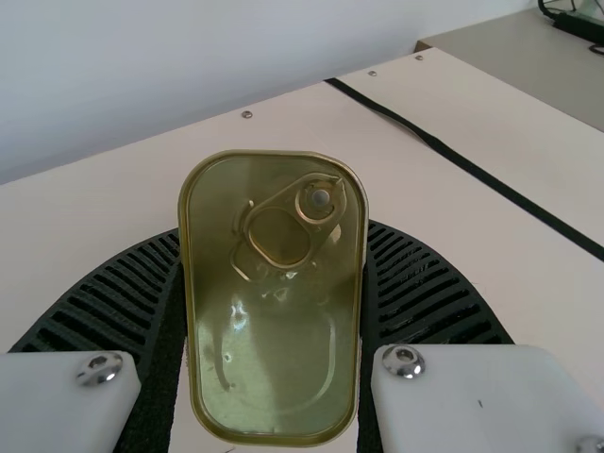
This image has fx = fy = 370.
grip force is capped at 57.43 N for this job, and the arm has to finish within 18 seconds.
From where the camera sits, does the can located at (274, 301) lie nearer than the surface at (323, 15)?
yes
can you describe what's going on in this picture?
a gold rectangular can with rounded corners sits upright between two white gripper parts, with black ribbed or slotted pieces around it. behind it is a pale flat surface with a few screws and a dark strip across it, next to a plain light wall. there's a grey surface with some black cable or plug gear in the top right corner.
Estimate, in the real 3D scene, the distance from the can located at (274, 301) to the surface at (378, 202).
30.1 cm
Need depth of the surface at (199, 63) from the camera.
45.7 cm
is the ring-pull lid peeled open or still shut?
still shut
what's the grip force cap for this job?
57.43 N
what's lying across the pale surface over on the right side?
a long dark strip
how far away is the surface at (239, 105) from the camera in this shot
53.4 cm
